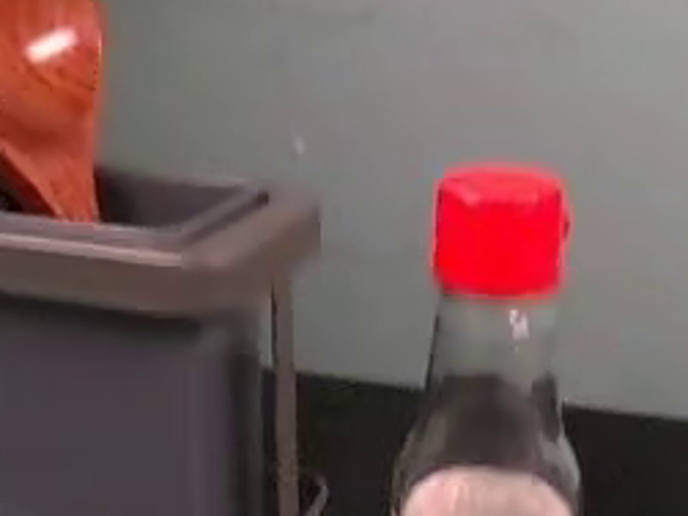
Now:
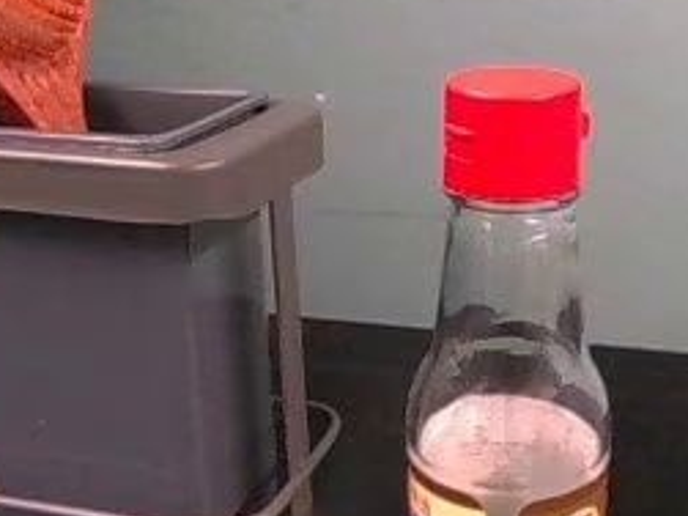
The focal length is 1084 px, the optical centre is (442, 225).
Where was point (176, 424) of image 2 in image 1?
[177, 495]
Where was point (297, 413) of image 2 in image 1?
[289, 483]
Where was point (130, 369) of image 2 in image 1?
[134, 443]
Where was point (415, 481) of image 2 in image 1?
out of view
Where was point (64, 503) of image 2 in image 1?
out of view
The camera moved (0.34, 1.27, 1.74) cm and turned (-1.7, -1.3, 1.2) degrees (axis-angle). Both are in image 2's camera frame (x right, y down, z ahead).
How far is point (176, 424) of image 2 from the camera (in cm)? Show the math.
Same point in image 1: (177, 495)
Lens distortion: small
Corrected for the turn = (177, 495) rotated by (1.7, 1.3, -1.2) degrees = (210, 465)
Shift in y = 465 − 424 = 41 px
Pixels from centre = 465 − 225 = 240 px
Depth = (focal length × move down − pixels from centre × move ahead) ÷ shift = (1084 × 1.27 − 240 × 1.74) ÷ 41 = (1376.68 − 417.6) ÷ 41 = 959.08 ÷ 41 = 23.4 cm
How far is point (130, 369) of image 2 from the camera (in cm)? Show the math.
Same point in image 1: (134, 443)
Lens distortion: small
Corrected for the turn = (134, 443) rotated by (1.7, 1.3, -1.2) degrees = (166, 415)
Shift in y = 415 − 369 = 46 px
Pixels from centre = 415 − 225 = 190 px
Depth = (focal length × move down − pixels from centre × move ahead) ÷ shift = (1084 × 1.27 − 190 × 1.74) ÷ 46 = (1376.68 − 330.6) ÷ 46 = 1046.08 ÷ 46 = 22.7 cm
